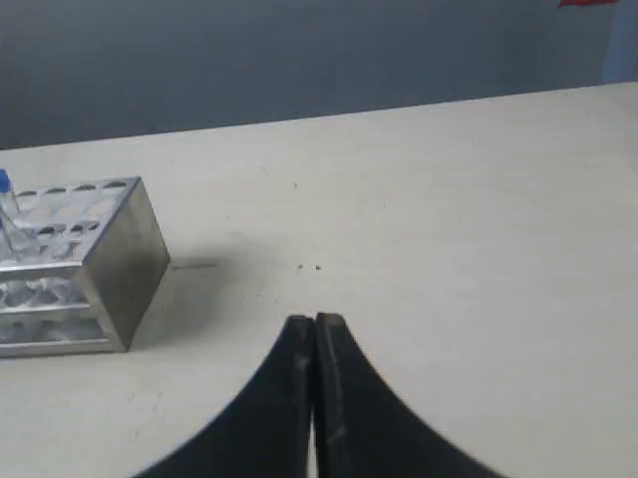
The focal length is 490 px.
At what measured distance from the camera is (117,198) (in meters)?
0.380

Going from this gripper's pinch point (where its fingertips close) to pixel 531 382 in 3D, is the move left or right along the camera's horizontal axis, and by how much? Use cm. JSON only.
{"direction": "right", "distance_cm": 13.0}

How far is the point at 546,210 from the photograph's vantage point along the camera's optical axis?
0.439 m

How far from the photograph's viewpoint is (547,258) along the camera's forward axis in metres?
0.388

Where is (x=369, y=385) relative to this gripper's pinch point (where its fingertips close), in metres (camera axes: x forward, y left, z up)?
(-0.036, -0.009, 0.003)

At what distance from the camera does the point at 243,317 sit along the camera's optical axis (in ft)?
1.231

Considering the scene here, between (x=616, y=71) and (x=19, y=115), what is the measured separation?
46.52 inches

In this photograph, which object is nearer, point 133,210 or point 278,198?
point 133,210

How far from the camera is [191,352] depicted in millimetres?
354

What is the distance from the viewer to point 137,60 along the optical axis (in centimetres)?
93.8

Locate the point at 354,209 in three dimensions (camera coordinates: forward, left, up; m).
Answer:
(0.475, -0.035, 0.009)

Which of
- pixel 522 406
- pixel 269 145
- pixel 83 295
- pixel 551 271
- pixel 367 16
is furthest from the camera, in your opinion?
pixel 367 16

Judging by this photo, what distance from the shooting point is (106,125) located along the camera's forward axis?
1.030m

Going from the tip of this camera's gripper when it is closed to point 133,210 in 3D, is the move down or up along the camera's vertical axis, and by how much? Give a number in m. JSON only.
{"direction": "up", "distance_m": 0.038}

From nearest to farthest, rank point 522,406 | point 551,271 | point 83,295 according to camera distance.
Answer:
1. point 522,406
2. point 83,295
3. point 551,271

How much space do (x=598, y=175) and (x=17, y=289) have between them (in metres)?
0.500

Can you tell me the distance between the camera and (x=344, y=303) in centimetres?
37.4

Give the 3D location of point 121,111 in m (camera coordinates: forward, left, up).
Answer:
(1.005, 0.400, 0.219)

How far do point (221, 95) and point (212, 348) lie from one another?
0.706 m

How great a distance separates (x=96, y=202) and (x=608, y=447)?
1.210 feet

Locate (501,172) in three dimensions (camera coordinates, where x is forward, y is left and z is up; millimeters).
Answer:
(498, -185, 46)

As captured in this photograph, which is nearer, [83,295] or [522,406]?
[522,406]

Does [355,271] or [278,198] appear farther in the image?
[278,198]

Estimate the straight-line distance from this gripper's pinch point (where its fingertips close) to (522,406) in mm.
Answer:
219

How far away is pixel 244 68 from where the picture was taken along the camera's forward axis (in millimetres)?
935

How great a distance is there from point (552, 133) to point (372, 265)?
0.953 ft

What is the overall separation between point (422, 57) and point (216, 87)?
1.289 ft
